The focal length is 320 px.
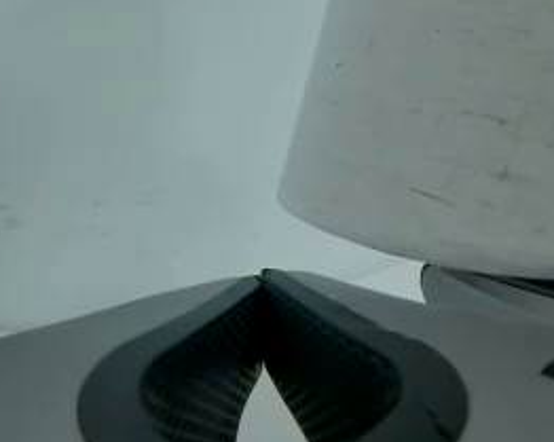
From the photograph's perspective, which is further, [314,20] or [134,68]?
[314,20]

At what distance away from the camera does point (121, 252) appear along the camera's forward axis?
379 millimetres

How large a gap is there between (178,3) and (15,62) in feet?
0.710

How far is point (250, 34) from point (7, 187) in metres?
0.369

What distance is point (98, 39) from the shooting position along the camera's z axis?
0.997 feet

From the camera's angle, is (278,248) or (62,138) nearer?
(62,138)

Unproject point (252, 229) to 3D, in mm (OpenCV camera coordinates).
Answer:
(-34, 13, 462)

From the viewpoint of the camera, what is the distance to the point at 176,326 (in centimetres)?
7.7

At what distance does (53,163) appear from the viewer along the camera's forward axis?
1.042 feet

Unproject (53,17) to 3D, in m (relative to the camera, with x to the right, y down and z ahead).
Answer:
(-0.266, -0.217, 0.272)

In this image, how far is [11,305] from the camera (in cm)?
32.7

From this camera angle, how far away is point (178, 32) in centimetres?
34.7

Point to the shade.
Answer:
(493,81)

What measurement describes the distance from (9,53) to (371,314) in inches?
16.54

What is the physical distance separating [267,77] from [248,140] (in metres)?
0.098

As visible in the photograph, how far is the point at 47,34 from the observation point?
275mm

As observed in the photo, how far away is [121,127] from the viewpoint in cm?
34.5

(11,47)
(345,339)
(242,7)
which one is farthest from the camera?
(242,7)
